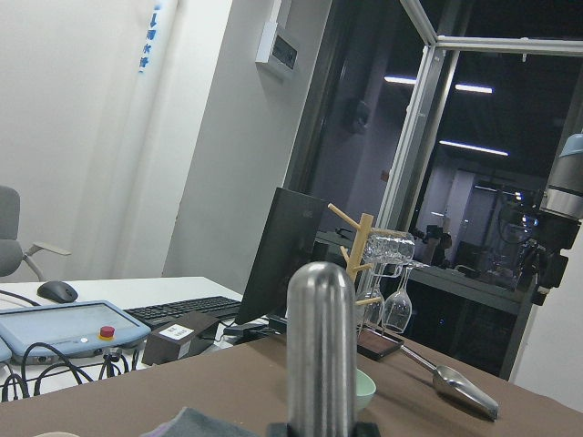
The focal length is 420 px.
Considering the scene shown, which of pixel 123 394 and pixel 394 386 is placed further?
pixel 394 386

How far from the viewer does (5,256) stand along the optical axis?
1.819 metres

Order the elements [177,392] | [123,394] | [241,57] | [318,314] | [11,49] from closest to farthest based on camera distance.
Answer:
[318,314] < [123,394] < [177,392] < [11,49] < [241,57]

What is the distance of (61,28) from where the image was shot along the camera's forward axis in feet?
6.837

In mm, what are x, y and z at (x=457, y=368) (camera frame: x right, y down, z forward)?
(448, 398, 1144)

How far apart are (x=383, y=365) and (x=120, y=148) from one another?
195.6 centimetres

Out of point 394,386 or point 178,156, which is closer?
point 394,386

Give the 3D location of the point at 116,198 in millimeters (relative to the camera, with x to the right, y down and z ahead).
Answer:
(-998, -131, 2406)

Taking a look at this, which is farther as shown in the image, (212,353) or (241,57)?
(241,57)

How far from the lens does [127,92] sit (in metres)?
2.422

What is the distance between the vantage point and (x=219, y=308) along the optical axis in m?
1.306

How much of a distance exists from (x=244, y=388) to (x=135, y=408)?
195mm

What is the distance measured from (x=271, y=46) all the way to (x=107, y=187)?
1262 millimetres

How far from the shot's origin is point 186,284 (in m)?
1.539

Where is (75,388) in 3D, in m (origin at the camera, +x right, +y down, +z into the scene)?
(-0.301, 0.232, 0.586)

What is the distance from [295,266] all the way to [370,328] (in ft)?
0.896

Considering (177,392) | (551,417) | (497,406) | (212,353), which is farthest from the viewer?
(551,417)

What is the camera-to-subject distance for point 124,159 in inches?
94.22

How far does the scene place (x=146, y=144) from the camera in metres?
2.444

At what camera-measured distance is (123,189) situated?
7.949ft

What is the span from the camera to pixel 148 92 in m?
2.393

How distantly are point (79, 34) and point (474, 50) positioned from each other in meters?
1.908

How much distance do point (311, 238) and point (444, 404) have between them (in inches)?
22.53
